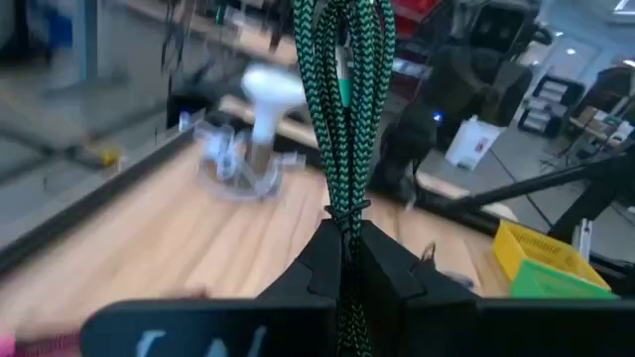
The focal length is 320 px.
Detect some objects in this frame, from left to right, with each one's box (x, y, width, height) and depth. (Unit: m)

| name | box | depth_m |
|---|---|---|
| white cable | [194, 125, 111, 76] | 0.487 |
| yellow plastic basket | [493, 220, 122, 78] | 0.497 |
| green box | [511, 260, 107, 39] | 0.457 |

